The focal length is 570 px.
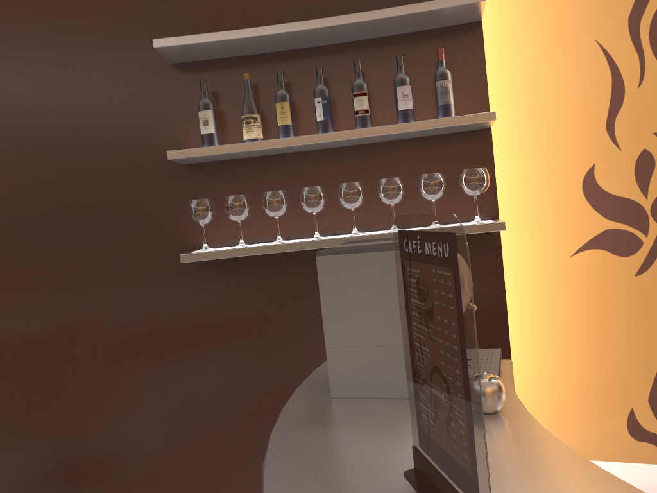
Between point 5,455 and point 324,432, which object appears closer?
point 324,432

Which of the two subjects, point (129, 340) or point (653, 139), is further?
point (653, 139)

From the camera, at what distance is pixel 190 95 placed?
2.53m

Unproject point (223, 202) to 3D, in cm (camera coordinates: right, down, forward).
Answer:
(-45, -19, 242)

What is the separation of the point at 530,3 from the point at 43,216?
265cm

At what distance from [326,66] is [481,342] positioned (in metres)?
1.39

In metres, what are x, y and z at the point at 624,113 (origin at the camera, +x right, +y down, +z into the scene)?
(1.51, -0.68, 2.90)

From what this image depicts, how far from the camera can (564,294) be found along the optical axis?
122 inches

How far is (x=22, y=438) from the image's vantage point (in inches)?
100

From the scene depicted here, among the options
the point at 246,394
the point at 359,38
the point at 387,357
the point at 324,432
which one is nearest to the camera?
the point at 324,432

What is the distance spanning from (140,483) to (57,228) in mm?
1222

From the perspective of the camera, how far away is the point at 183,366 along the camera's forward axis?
2.61m

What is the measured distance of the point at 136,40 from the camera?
2506mm

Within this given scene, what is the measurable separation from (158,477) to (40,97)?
1787 millimetres

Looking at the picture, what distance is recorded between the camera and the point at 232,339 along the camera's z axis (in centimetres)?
260

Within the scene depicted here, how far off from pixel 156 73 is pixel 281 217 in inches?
33.2

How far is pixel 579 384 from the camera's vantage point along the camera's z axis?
3116 mm

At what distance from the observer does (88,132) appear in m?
2.51

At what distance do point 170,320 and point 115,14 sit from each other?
1374mm

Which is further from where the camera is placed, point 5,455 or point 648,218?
point 648,218

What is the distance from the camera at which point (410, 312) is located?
858 mm

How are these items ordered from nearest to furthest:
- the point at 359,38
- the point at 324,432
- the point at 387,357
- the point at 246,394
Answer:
the point at 324,432
the point at 387,357
the point at 359,38
the point at 246,394

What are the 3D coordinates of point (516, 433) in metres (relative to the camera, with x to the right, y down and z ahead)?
(0.33, 0.33, 1.02)
